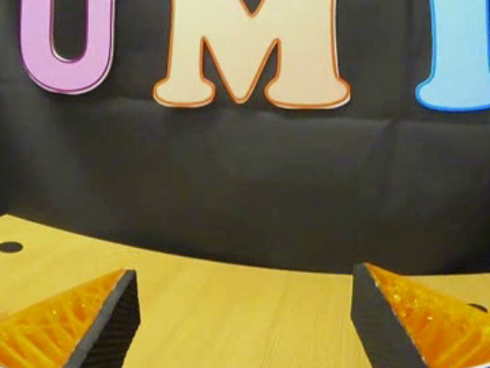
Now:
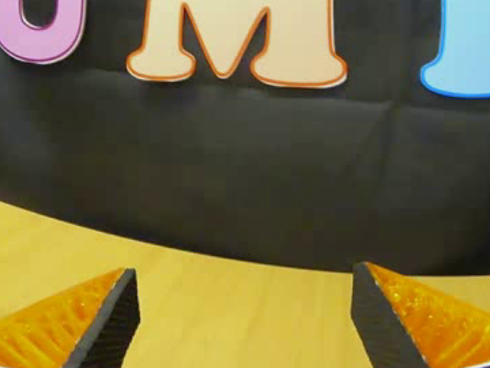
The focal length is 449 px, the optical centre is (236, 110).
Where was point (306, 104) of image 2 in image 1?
[315, 123]
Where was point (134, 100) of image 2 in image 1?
[158, 124]
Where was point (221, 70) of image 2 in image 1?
[238, 95]
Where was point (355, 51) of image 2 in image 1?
[357, 74]
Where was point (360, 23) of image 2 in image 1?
[360, 49]
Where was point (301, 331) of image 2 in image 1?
[315, 335]
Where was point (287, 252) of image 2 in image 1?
[303, 259]
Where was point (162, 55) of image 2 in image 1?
[185, 83]
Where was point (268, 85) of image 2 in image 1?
[281, 107]
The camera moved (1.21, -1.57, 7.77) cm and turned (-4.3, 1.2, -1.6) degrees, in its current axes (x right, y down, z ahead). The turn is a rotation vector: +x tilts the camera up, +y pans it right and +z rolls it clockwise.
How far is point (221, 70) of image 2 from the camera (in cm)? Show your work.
Same point in image 1: (238, 95)
Lens distortion: too large to triangulate
Estimated depth ≈ 64.2 cm
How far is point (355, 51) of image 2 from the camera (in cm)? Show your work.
Same point in image 1: (357, 74)
Lens distortion: too large to triangulate
Estimated depth ≈ 59.0 cm
